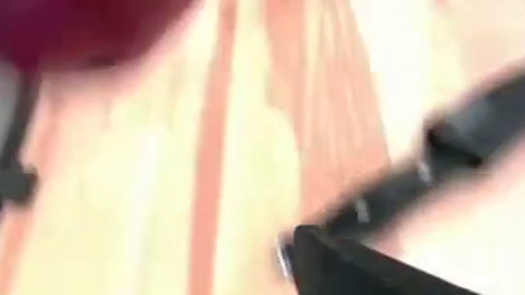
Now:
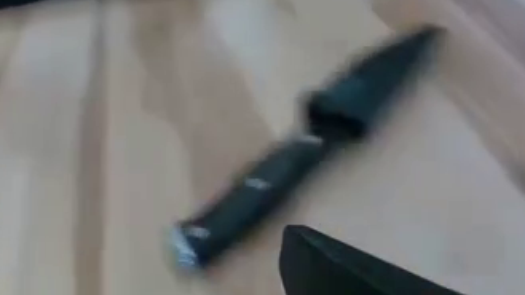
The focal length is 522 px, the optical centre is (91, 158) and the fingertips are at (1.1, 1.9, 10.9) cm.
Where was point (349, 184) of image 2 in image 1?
[456, 219]
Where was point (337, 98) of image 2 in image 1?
[459, 125]
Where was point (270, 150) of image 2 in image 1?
[384, 173]
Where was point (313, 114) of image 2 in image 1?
[432, 140]
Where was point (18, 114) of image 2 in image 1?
[146, 87]
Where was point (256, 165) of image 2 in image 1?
[366, 186]
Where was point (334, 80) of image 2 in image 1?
[463, 102]
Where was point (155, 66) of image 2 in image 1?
[283, 50]
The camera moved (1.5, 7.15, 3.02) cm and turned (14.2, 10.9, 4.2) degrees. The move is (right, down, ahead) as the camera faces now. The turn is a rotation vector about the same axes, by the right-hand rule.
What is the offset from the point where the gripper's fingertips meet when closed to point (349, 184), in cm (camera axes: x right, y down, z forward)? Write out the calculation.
In image 1: (456, 219)
Lens distortion: small
With the camera's turn undone = (456, 219) rotated by (-14.2, -10.9, -4.2) degrees = (346, 320)
Parallax in y = 320 - 184 = 136 px
Pixels from centre = 320 - 158 = 162 px
Depth = (focal length * move down - pixels from centre * move ahead) / parallax = (522 * 7.15 - 162 * 3.02) / 136 = (3732.3 - 489.24) / 136 = 3243.06 / 136 = 23.8 cm
Right of the camera = (x - centre x) * depth / focal length = (349 - 91) * 23.8 / 522 = 11.8 cm
Down from the camera = (y - centre y) * depth / focal length = (184 - 158) * 23.8 / 522 = 1.2 cm
Offset = (right, down, depth) - fingertips = (11.8, 1.2, 23.8) - (1.1, 1.9, 10.9) = (10.7, -0.7, 12.9) cm
Between the fingers? no
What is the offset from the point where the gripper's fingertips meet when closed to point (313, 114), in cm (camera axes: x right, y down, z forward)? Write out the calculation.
In image 1: (432, 140)
Lens distortion: small
With the camera's turn undone = (432, 140) rotated by (-14.2, -10.9, -4.2) degrees = (311, 247)
Parallax in y = 247 - 114 = 133 px
Pixels from centre = 247 - 158 = 89 px
Depth = (focal length * move down - pixels from centre * move ahead) / parallax = (522 * 7.15 - 89 * 3.02) / 133 = (3732.3 - 268.78) / 133 = 3463.52 / 133 = 26.0 cm
Right of the camera = (x - centre x) * depth / focal length = (313 - 91) * 26.0 / 522 = 11.1 cm
Down from the camera = (y - centre y) * depth / focal length = (114 - 158) * 26.0 / 522 = -2.2 cm
Offset = (right, down, depth) - fingertips = (11.1, -2.2, 26.0) - (1.1, 1.9, 10.9) = (10.0, -4.1, 15.1) cm
Between the fingers? no
